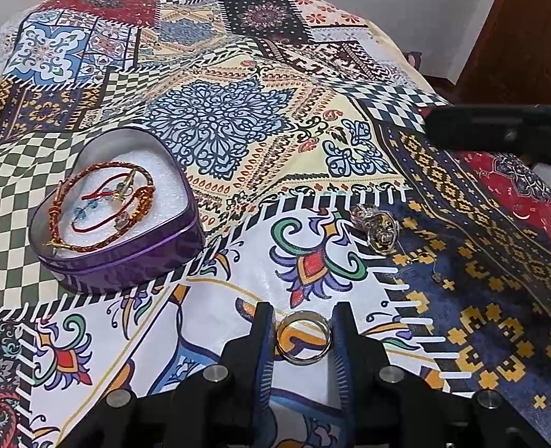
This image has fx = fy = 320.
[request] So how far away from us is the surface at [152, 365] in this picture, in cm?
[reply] 13.0 cm
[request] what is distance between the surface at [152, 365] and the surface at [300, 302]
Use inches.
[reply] 2.9 in
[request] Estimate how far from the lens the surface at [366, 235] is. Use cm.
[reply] 16.0 cm
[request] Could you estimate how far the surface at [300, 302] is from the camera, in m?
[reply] 0.129 m
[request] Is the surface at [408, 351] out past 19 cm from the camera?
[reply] no
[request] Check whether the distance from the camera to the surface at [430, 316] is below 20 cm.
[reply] yes
